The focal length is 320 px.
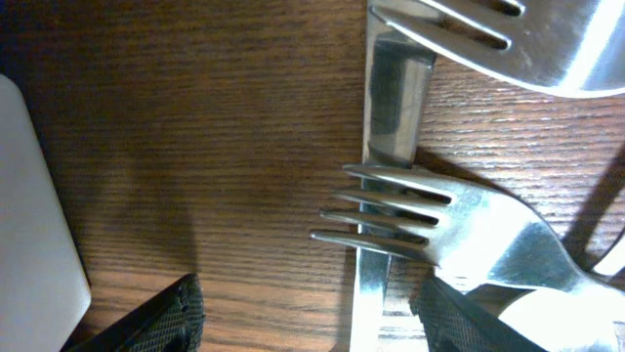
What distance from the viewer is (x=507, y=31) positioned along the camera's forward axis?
0.223 feet

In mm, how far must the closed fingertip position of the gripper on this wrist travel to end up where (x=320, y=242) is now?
15

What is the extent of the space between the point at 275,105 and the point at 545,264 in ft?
0.275

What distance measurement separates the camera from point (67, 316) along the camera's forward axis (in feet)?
0.323

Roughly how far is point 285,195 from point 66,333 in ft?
0.265

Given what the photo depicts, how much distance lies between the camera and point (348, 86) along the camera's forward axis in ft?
0.262

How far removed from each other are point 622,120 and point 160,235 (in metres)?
0.129

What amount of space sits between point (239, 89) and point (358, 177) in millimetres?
40

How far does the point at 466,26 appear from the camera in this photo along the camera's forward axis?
71 mm

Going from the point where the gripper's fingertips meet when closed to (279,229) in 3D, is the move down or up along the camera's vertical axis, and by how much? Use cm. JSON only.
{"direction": "up", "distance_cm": 1.8}

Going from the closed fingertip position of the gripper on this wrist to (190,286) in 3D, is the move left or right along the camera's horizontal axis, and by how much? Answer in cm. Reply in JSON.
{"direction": "left", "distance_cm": 3.2}

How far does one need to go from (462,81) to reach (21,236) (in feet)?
0.398

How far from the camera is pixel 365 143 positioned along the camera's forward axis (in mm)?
82

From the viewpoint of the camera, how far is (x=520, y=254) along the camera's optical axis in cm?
8.4

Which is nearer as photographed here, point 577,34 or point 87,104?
point 577,34

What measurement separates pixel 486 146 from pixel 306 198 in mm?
49

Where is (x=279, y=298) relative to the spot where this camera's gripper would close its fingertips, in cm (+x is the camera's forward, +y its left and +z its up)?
(1.0, 1.0, -0.6)

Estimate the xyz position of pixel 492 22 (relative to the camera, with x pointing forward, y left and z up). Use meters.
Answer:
(0.068, -0.039, 0.033)

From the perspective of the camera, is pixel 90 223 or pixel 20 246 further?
pixel 90 223

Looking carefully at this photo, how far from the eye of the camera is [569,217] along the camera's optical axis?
0.083 m

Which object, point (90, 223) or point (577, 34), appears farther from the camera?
point (90, 223)

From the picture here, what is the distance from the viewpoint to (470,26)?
2.78 inches

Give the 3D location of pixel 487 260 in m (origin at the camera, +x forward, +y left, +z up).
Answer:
(0.086, -0.049, -0.023)

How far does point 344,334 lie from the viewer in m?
0.106

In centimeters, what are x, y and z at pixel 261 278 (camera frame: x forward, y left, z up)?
(10.3, 1.6, -3.3)
